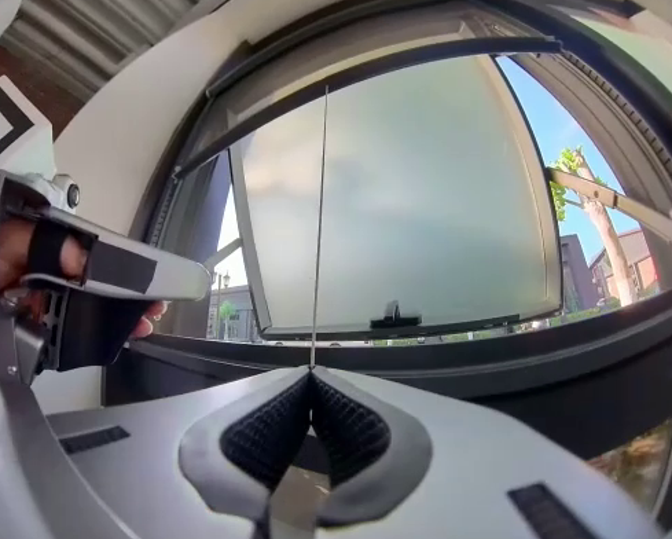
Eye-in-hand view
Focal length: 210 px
Of the surface at (356, 270) and the surface at (169, 354), which lies nearer to the camera? surface at (169, 354)
The surface at (344, 154) is how far from the camera? Report lengths in centimetres. Round it. Just the number. 49
Report the depth value at the surface at (136, 191). Report lengths in centimetres. Round it. Just the number. 34
Give me the range from the camera to the surface at (168, 168). Report lengths in centimetres. Round it. Just the number. 38
Estimate depth: the surface at (362, 260). Report lengths in centimetres. Round it. Just the number. 51
Compute the depth of the surface at (155, 135) in camera coordinates. Report lengths in centimetres. Round it. Just the number. 37
